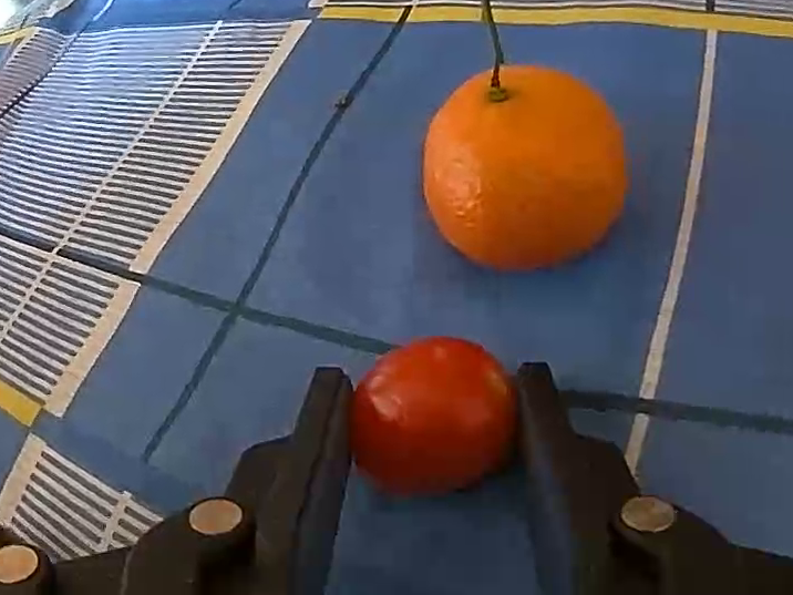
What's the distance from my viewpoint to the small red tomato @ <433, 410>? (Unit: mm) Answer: I'd say 102mm.
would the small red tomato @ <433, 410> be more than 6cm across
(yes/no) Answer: No
